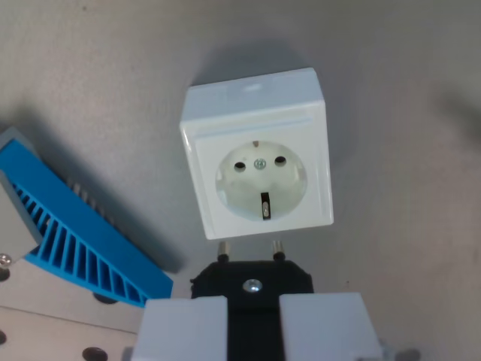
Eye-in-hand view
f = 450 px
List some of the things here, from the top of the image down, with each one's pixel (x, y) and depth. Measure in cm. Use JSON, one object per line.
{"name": "white power socket", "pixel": [256, 148], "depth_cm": 20.5}
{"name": "blue plastic part", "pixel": [79, 247], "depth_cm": 23.9}

